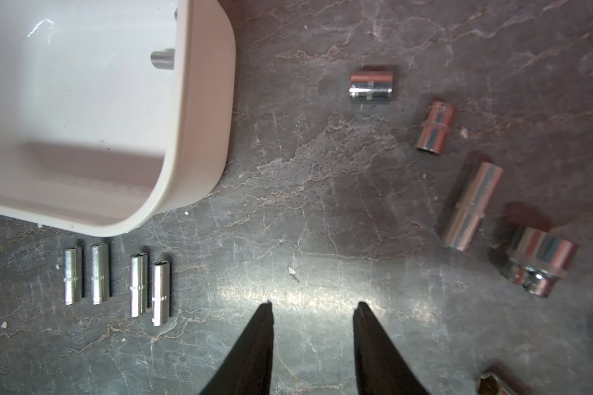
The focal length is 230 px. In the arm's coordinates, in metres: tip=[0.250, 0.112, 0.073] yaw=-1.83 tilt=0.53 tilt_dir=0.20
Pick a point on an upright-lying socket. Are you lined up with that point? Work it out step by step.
Upright-lying socket: pixel (471, 207)
Spot straight below the gripper: (335, 266)
Offset right in the picture ≈ 0.078 m
Offset up in the picture ≈ 0.041 m
Picture right, in the arm's axes = (cos(yaw), sin(yaw)) = (cos(-1.83), sin(-1.83)) = (-0.256, -0.967)
Picture up, in the arm's axes = (-sin(yaw), cos(yaw)) = (0.967, -0.256)
Move = offset right * picture right + offset up * picture up = 0.078 * (-0.256, -0.967) + 0.041 * (0.967, -0.256) = (0.020, -0.086) m
New position = tip + move = (0.250, 0.112) + (0.020, -0.086) = (0.270, 0.026) m
Length of the move = sqrt(0.020^2 + (-0.086)^2) = 0.088 m
Lined up (within 0.02 m)? 0.088 >= 0.02, so no
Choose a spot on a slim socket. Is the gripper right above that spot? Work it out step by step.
Slim socket: pixel (161, 266)
Spot straight below the gripper: (335, 266)
Offset right in the picture ≈ -0.136 m
Offset up in the picture ≈ -0.007 m
Picture right, in the arm's axes = (cos(yaw), sin(yaw)) = (cos(-1.83), sin(-1.83)) = (-0.256, -0.967)
Picture up, in the arm's axes = (-sin(yaw), cos(yaw)) = (0.967, -0.256)
Move = offset right * picture right + offset up * picture up = -0.136 * (-0.256, -0.967) + (-0.007) * (0.967, -0.256) = (0.028, 0.133) m
New position = tip + move = (0.250, 0.112) + (0.028, 0.133) = (0.278, 0.245) m
Length of the move = sqrt(0.028^2 + 0.133^2) = 0.136 m
Lined up (within 0.02 m)? 0.136 >= 0.02, so no
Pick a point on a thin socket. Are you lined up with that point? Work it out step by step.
Thin socket: pixel (72, 279)
Spot straight below the gripper: (335, 266)
Offset right in the picture ≈ -0.231 m
Offset up in the picture ≈ -0.025 m
Picture right, in the arm's axes = (cos(yaw), sin(yaw)) = (cos(-1.83), sin(-1.83)) = (-0.256, -0.967)
Picture up, in the arm's axes = (-sin(yaw), cos(yaw)) = (0.967, -0.256)
Move = offset right * picture right + offset up * picture up = -0.231 * (-0.256, -0.967) + (-0.025) * (0.967, -0.256) = (0.035, 0.230) m
New position = tip + move = (0.250, 0.112) + (0.035, 0.230) = (0.285, 0.342) m
Length of the move = sqrt(0.035^2 + 0.230^2) = 0.233 m
Lined up (within 0.02 m)? 0.233 >= 0.02, so no
